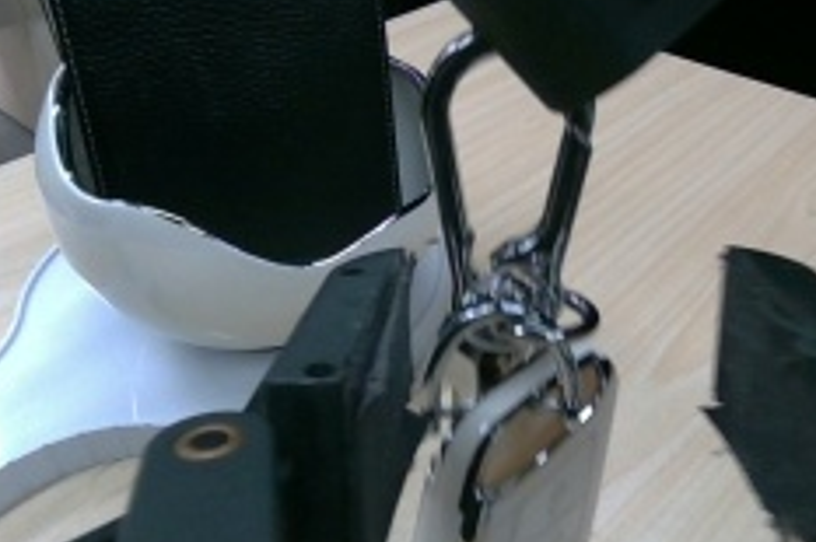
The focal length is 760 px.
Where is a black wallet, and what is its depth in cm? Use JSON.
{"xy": [222, 33], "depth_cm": 23.4}
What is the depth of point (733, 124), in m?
0.447
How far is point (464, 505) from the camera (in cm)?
8.9
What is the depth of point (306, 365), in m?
0.074
